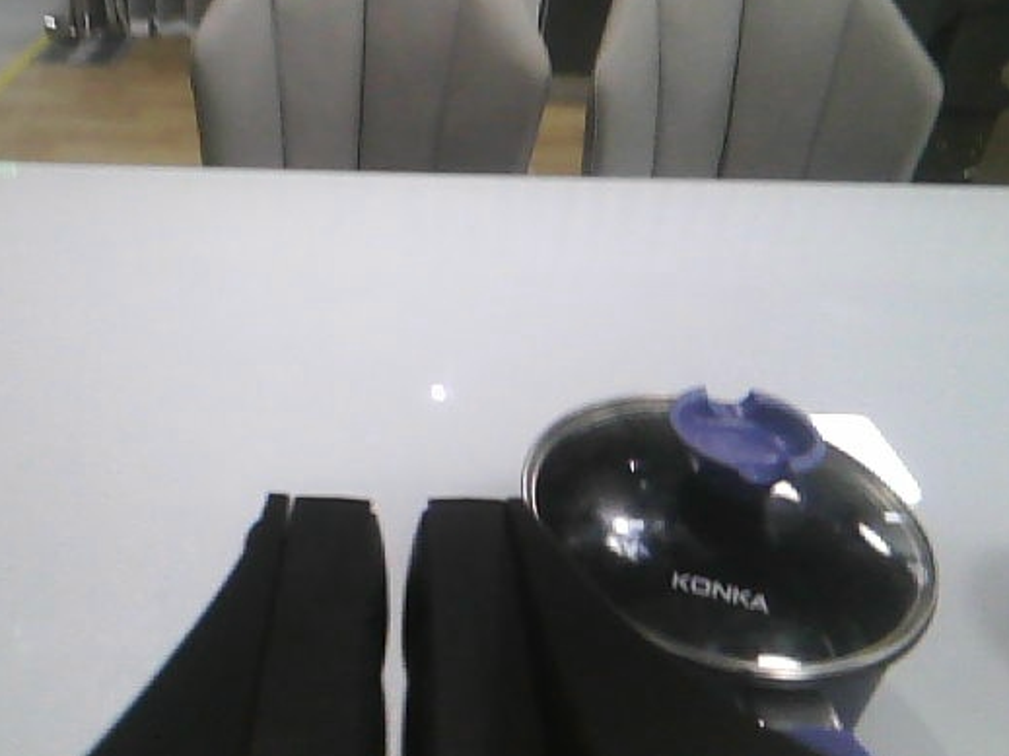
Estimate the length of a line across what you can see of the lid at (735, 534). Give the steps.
Actual size ≈ 16.8 cm
Edges: (588, 409), (884, 661)
Size in the image = √((884 - 588)² + (661 - 409)²) = 389 px
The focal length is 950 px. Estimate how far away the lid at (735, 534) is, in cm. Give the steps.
Depth = focal length × actual size / size in the image = 950 × 16.8 / 389 = 41.0 cm
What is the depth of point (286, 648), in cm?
8.8
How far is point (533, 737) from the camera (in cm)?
8.1
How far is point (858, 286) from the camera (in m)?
0.791
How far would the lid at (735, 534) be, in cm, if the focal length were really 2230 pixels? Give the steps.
Depth = focal length × actual size / size in the image = 2230 × 16.8 / 389 = 96.3 cm
